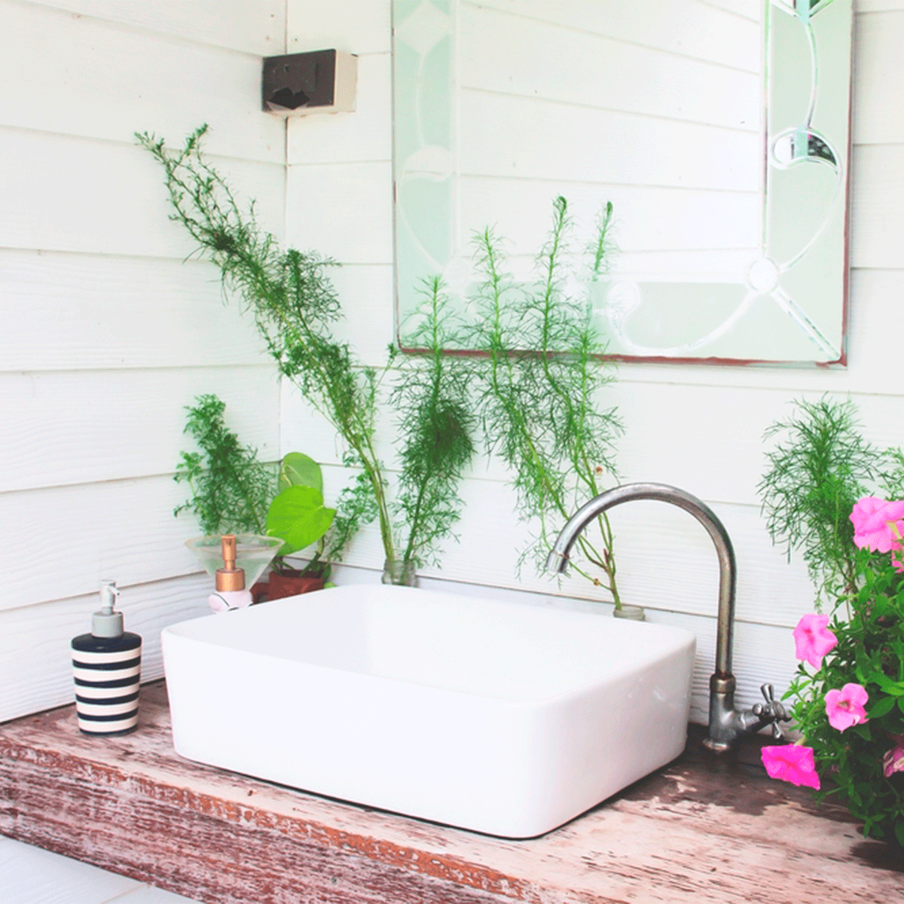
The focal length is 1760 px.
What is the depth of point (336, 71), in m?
2.262
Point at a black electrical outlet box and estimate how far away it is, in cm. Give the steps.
Pixel: (309, 82)
Edge pixels: (263, 87), (356, 77)
Apparent size = sqrt((356 - 263)^2 + (87 - 77)^2) = 94 px
True size ≈ 12.1 cm
Distance = focal length * true size / apparent size = 1760 * 12.1 / 94 = 226.6 cm
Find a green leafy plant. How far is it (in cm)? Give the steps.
Pixel: (306, 346)
Edge pixels: (144, 132), (433, 545)
Apparent size = sqrt((433 - 144)^2 + (545 - 132)^2) = 504 px
True size ≈ 65.8 cm
Distance = focal length * true size / apparent size = 1760 * 65.8 / 504 = 229.8 cm
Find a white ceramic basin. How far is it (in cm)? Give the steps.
Pixel: (430, 700)
Edge pixels: (166, 682), (687, 715)
Apparent size = sqrt((687 - 166)^2 + (715 - 682)^2) = 522 px
True size ≈ 55.0 cm
Distance = focal length * true size / apparent size = 1760 * 55.0 / 522 = 185.4 cm
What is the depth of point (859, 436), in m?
1.963
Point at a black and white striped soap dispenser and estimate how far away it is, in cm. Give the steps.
Pixel: (107, 670)
Edge pixels: (107, 580), (107, 734)
Apparent size = 734 - 580 = 154 px
True size ≈ 17.4 cm
Distance = focal length * true size / apparent size = 1760 * 17.4 / 154 = 198.9 cm
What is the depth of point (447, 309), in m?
2.221
